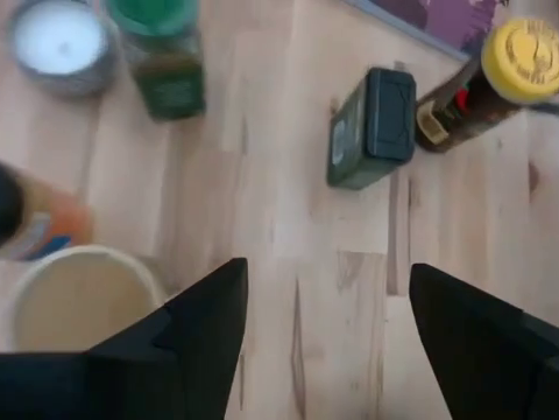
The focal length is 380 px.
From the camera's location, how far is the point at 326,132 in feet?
0.987

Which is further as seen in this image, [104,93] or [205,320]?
[104,93]

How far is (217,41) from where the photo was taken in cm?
29.9

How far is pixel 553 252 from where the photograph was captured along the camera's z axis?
1.035 feet

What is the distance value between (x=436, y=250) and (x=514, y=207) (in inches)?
3.39

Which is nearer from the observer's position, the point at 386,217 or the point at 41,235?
the point at 41,235

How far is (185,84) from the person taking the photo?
0.768 ft

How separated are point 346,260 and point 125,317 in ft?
0.572

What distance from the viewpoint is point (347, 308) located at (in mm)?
283

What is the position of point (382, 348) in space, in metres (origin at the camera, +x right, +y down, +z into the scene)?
(0.079, 0.105, 0.282)

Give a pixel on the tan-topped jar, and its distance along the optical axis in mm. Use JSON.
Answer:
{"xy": [75, 306], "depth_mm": 156}

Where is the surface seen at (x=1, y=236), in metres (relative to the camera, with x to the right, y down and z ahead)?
(-0.118, 0.011, 0.164)

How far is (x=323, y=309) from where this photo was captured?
0.280m

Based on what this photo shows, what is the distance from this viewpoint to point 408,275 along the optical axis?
29.3cm

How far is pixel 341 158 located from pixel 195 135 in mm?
111

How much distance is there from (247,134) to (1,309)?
0.662 feet

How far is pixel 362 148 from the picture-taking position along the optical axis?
21.9 centimetres
